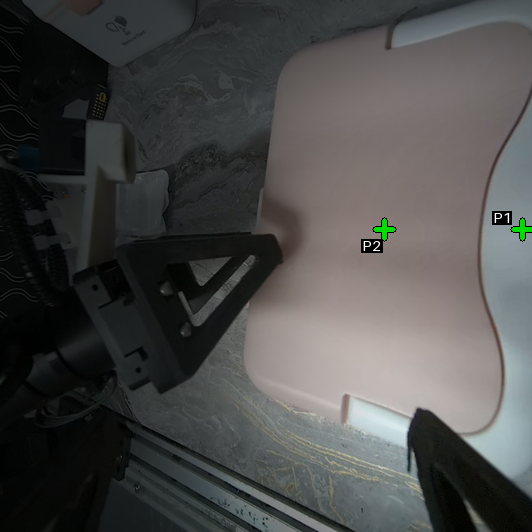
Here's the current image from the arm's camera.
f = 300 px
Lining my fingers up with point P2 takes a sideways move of seven centimetres to the right.
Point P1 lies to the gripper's right.
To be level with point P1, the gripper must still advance seven centimetres.
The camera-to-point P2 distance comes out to eighteen centimetres.
